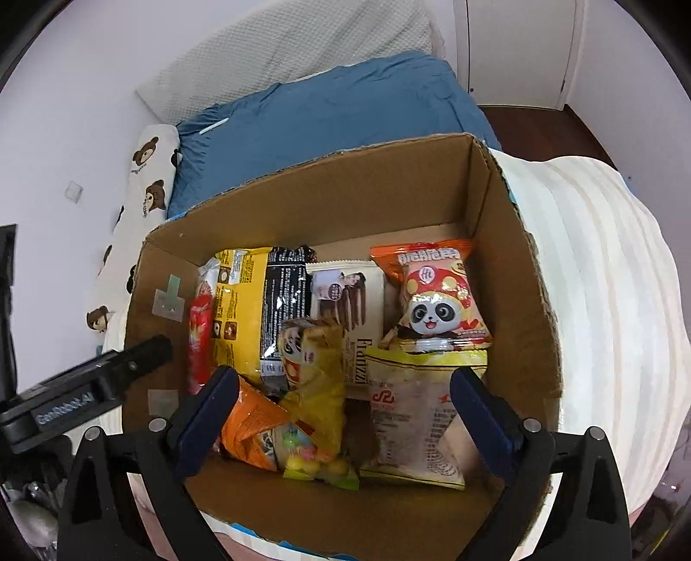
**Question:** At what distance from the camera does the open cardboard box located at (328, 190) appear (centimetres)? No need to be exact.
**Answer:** ~19 centimetres

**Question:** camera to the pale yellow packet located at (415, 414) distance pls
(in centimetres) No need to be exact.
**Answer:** ~15 centimetres

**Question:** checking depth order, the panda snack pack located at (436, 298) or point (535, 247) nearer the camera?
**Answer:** point (535, 247)

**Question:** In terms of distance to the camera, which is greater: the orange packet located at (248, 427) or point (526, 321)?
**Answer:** the orange packet located at (248, 427)

